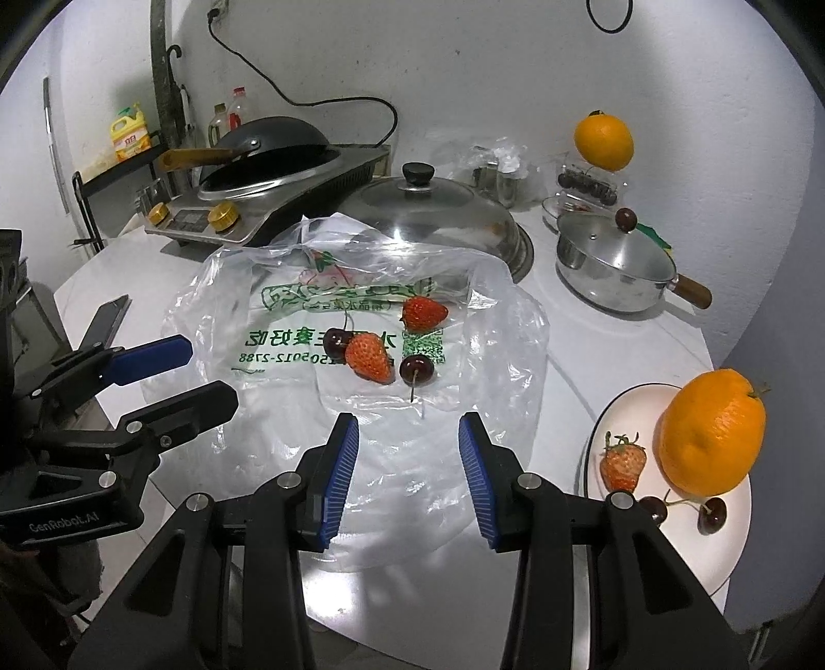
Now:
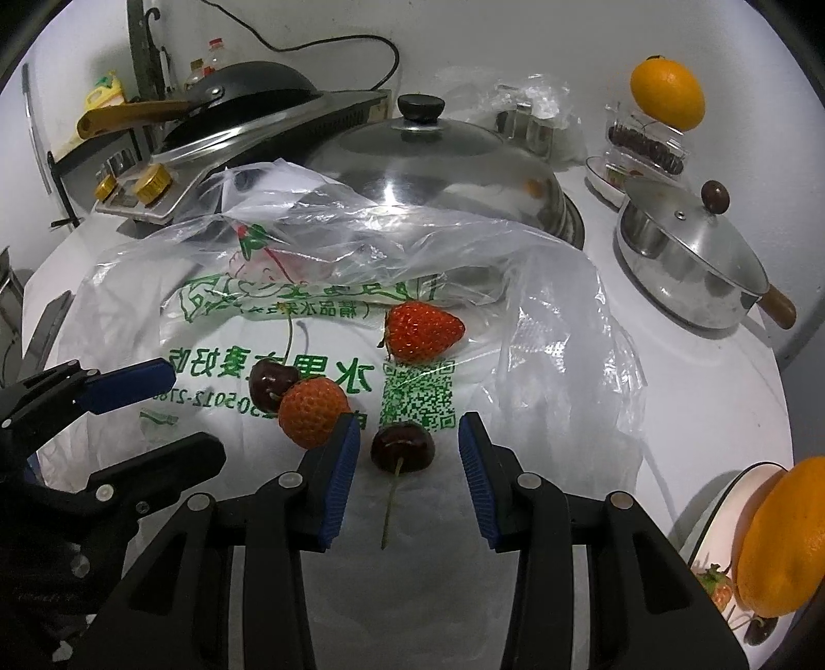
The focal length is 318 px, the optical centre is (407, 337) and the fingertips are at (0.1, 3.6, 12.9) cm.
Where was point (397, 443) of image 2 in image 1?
[415, 362]
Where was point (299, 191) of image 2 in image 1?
[351, 233]
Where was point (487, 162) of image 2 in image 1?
[463, 212]
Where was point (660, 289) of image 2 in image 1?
[586, 288]
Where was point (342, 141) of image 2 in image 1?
[362, 197]
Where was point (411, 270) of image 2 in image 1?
[416, 276]
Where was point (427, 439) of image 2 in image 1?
[431, 363]
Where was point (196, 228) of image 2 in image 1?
[281, 251]
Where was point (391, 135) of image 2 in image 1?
[397, 193]
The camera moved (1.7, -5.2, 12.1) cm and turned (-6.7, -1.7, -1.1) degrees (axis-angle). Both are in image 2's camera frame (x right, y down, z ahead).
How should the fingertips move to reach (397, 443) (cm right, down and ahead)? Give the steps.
Match in image 1: (415, 362)
Lens distortion: small
With the camera's turn undone = (415, 362) rotated by (6.7, 1.7, 1.1) degrees = (424, 325)
Shift in y = 325 - 443 = -118 px
Pixels from centre = 325 - 337 = -12 px
Depth = (focal length * move down - pixels from centre * move ahead) / shift = (318 * (-5.2) - (-12) * 12.1) / (-118) = (-1653.6 - (-145.2)) / (-118) = -1508.4 / (-118) = 12.8 cm
Right of the camera: about -0.4 cm
Down from the camera: about 4.4 cm
Offset = (right, down, depth) - fingertips = (-0.4, 4.4, 12.8) - (0.1, 3.6, 12.9) = (-0.5, 0.8, -0.1) cm
Is that point where the fingertips would close? yes
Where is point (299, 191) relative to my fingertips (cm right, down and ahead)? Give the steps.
Match in image 1: (351, 233)
Lens distortion: too large to triangulate
Depth by eye: about 15.9 cm
Right of the camera: about -6.1 cm
Down from the camera: about -8.2 cm
Offset = (right, down, depth) - fingertips = (-6.1, -8.2, 15.9) - (0.1, 3.6, 12.9) = (-6.2, -11.8, 3.0) cm
Is that point where the fingertips would close? no
